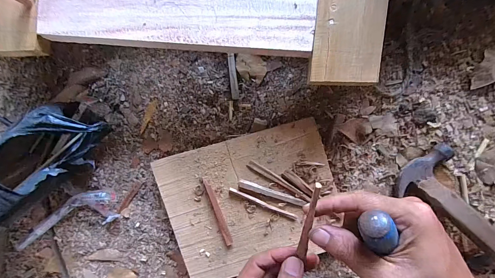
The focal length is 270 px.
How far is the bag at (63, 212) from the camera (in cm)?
45.6
